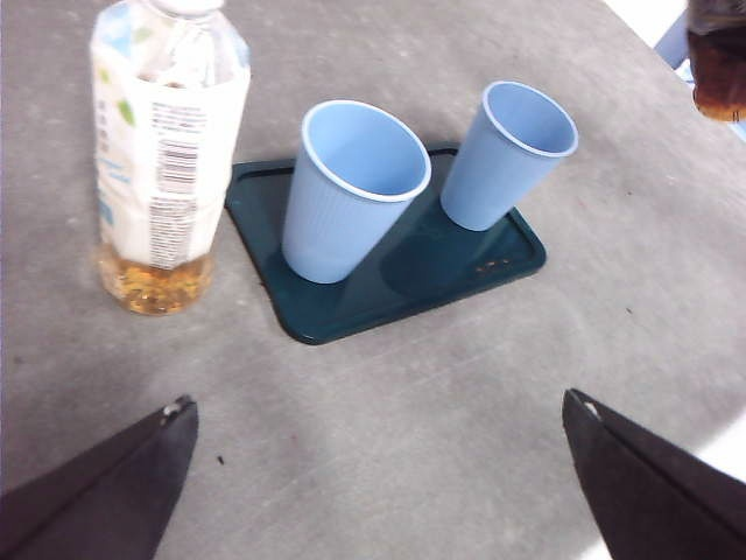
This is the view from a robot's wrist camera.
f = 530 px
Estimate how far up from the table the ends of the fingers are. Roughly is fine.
8in.

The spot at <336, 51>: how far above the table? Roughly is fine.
0in.

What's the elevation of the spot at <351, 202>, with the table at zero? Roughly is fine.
4in.

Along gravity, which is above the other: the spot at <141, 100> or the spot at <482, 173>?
The spot at <141, 100>.

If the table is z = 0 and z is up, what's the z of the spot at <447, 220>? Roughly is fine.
0in.

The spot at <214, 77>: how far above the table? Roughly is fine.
7in.

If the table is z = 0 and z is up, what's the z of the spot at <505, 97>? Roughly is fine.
4in.

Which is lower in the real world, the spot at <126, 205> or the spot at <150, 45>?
The spot at <126, 205>.

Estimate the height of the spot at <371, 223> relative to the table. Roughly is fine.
3in.

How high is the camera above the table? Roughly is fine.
12in.

